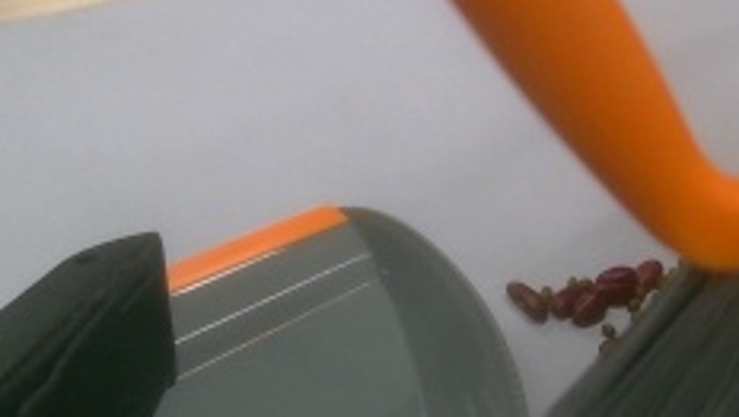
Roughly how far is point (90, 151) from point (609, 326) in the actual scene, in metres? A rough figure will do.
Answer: Around 0.20 metres.
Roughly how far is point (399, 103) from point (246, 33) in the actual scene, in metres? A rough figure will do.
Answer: Around 0.09 metres.
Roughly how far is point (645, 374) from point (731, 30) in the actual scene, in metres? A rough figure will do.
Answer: Around 0.28 metres.
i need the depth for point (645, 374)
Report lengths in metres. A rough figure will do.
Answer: Approximately 0.19 metres.
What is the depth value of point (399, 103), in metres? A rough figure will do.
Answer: The camera is 0.31 metres from point (399, 103).
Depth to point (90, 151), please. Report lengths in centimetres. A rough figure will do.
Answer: The camera is 27 centimetres from point (90, 151).
